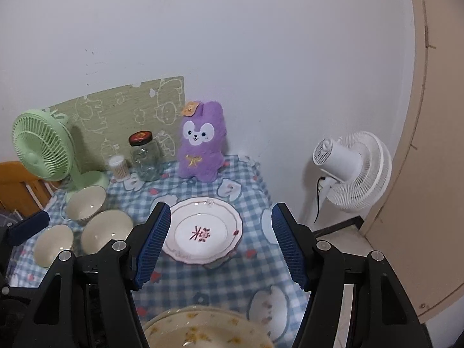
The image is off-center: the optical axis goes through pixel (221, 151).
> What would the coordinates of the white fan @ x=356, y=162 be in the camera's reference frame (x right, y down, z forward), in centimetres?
(43.3, 1.9, 52.2)
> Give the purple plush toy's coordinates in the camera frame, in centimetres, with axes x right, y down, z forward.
(-4.5, -6.9, 52.1)
